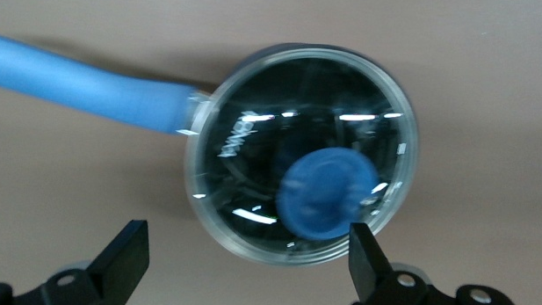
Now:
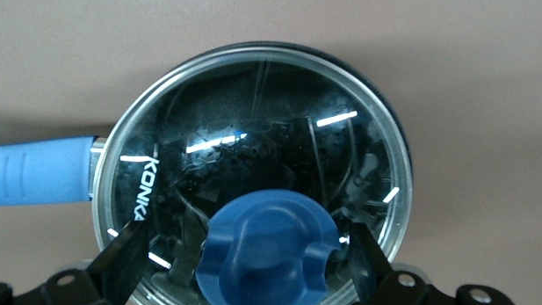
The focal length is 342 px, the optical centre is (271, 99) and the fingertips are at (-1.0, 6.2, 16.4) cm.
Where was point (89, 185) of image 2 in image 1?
[182, 123]
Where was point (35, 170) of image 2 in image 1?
[155, 103]
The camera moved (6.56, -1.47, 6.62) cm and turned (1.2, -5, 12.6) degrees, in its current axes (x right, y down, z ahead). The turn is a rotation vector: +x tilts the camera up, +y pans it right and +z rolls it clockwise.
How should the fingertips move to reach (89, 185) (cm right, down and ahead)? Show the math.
Same point in image 1: (182, 123)
Lens distortion: small
With the camera's turn undone = (182, 123) rotated by (-1.2, 5, -12.6) degrees = (221, 145)
Parallax in x = 221 − 89 = 132 px
Pixels from centre = 221 − 271 = -50 px
Depth = (focal length × move right − pixels from centre × move ahead) ÷ parallax = (342 × 6.56 − (-50) × 6.62) ÷ 132 = (2243.52 − (-331)) ÷ 132 = 2574.52 ÷ 132 = 19.5 cm
Right of the camera ≈ -10.5 cm
Down from the camera ≈ 5.0 cm
From the fingertips = (right, down, depth) − fingertips = (-10.5, 5.0, 19.5) − (-1.0, 6.2, 16.4) = (-9.5, -1.2, 3.1) cm
Between the fingers? no
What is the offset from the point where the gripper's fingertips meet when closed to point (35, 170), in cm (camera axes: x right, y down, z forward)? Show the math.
Same point in image 1: (155, 103)
Lens distortion: small
With the camera's turn undone = (155, 103) rotated by (-1.2, 5, -12.6) degrees = (191, 131)
Parallax in x = 191 − 35 = 156 px
Pixels from centre = 191 − 271 = -80 px
Depth = (focal length × move right − pixels from centre × move ahead) ÷ parallax = (342 × 6.56 − (-80) × 6.62) ÷ 156 = (2243.52 − (-529.6)) ÷ 156 = 2773.12 ÷ 156 = 17.8 cm
Right of the camera ≈ -12.5 cm
Down from the camera ≈ 3.8 cm
From the fingertips = (right, down, depth) − fingertips = (-12.5, 3.8, 17.8) − (-1.0, 6.2, 16.4) = (-11.5, -2.4, 1.4) cm
Between the fingers? no
